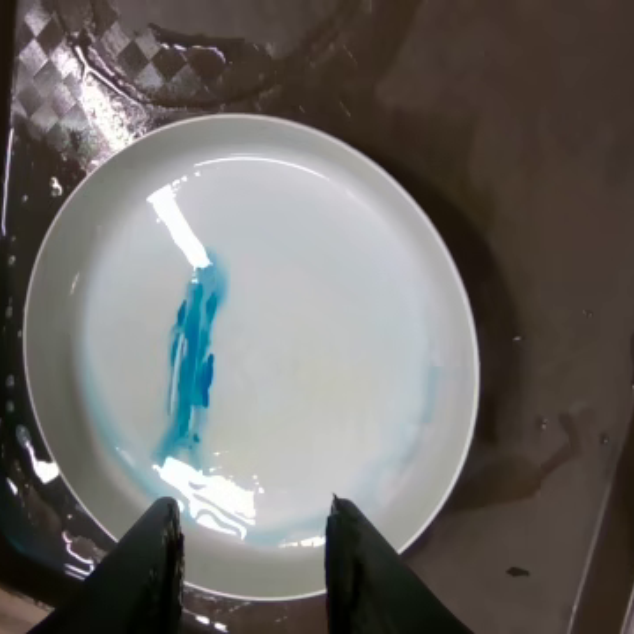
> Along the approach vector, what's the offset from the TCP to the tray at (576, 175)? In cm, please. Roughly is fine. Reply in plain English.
To be level with the tray at (576, 175), the gripper must still advance 12 centimetres.
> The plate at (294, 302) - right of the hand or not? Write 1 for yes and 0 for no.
1
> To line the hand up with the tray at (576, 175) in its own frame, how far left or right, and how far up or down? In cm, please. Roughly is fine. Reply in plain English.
To center the tray at (576, 175) on the tool axis, the gripper moves 10 centimetres to the right and 4 centimetres up.
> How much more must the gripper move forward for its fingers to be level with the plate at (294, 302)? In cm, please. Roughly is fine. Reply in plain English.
The plate at (294, 302) lies ahead of the gripper tips, along the gripper axis, by 13 centimetres.
